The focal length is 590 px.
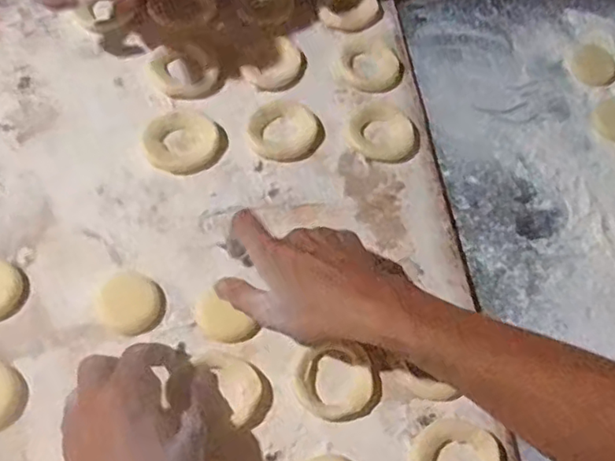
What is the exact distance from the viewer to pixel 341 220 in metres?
0.500

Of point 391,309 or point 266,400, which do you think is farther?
point 266,400

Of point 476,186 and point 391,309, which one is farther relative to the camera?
point 476,186

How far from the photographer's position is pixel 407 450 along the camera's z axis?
0.415 meters

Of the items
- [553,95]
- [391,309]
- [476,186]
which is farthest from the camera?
[553,95]

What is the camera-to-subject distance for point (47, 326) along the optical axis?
44.1cm

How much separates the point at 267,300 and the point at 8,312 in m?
0.195

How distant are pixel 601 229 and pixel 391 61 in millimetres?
256

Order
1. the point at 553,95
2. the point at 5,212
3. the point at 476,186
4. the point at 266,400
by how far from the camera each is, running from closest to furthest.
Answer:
the point at 266,400 → the point at 5,212 → the point at 476,186 → the point at 553,95

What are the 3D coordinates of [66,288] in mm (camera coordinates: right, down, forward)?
(-183, 44, 454)

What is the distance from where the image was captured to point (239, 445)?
15.95 inches

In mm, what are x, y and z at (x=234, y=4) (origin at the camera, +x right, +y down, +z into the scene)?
(-75, -232, 604)

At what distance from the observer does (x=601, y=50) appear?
627 millimetres

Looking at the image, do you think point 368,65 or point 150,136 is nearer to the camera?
point 150,136

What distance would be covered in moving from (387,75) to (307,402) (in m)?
0.324

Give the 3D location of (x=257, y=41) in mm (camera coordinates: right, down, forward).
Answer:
(-49, -187, 581)

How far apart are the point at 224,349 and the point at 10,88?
0.306 m

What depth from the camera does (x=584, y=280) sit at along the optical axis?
50.2 cm

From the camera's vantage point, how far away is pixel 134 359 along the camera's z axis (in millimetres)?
382

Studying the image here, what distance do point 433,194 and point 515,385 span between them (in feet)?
0.724

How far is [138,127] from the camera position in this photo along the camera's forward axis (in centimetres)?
52.3

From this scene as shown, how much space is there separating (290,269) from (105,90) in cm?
27.0

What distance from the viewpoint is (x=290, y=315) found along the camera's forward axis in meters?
0.394
